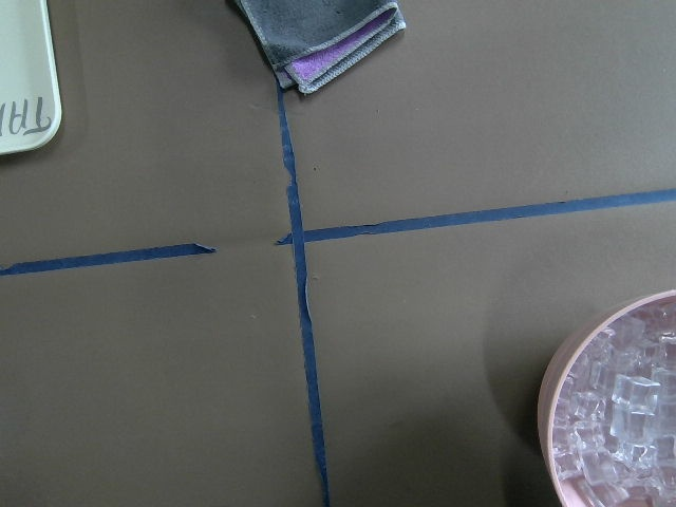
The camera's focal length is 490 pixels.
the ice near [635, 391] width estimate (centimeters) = 3
